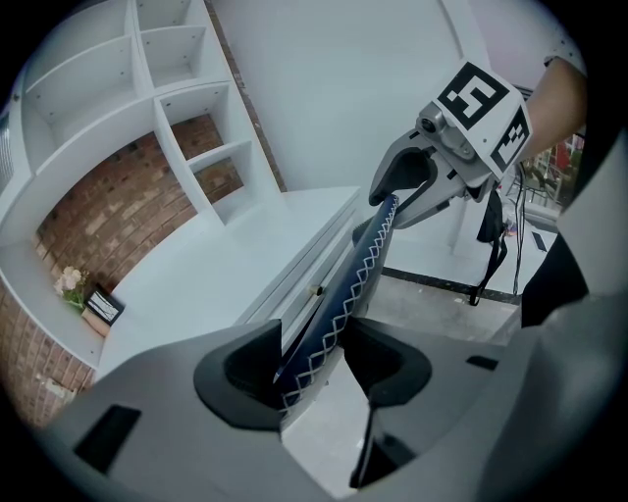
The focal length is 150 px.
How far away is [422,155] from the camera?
0.444 feet

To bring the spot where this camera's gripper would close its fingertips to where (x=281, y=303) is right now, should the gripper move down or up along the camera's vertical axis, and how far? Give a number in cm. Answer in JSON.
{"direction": "down", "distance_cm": 4.5}

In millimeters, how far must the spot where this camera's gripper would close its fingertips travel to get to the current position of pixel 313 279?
195

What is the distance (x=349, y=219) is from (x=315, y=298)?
22.8cm

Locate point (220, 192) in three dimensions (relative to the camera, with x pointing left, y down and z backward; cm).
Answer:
(49.0, -29.7, -68.9)

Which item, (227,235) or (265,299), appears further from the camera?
(227,235)

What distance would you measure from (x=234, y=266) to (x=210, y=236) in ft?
0.93

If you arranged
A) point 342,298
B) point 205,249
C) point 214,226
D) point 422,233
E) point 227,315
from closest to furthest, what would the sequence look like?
point 342,298
point 227,315
point 205,249
point 214,226
point 422,233

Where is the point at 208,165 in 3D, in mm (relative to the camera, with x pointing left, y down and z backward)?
(465, -373, -532)

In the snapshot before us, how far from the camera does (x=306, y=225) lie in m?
0.32

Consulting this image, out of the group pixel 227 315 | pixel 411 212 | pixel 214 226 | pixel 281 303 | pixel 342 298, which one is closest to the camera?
pixel 342 298

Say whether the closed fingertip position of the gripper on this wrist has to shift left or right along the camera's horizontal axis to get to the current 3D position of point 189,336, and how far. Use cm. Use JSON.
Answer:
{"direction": "left", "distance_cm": 20.3}

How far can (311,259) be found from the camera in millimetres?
291

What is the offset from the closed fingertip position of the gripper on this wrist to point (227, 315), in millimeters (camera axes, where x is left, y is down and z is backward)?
(135, 47, -82)

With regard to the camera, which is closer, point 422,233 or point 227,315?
point 227,315

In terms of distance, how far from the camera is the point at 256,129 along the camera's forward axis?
0.75 meters

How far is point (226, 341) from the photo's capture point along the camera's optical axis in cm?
6.1

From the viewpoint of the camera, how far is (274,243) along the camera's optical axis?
0.990 feet

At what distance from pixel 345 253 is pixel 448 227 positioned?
1.994 ft

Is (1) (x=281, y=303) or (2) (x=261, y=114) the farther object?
(2) (x=261, y=114)

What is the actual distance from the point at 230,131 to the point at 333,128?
0.47 m

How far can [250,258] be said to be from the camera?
287 millimetres

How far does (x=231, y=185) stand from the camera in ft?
2.39

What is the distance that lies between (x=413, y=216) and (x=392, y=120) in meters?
0.61

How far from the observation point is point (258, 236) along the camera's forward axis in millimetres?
348

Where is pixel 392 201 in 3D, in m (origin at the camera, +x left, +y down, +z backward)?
(-0.098, -0.057, -0.163)

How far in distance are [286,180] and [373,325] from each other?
1075 mm
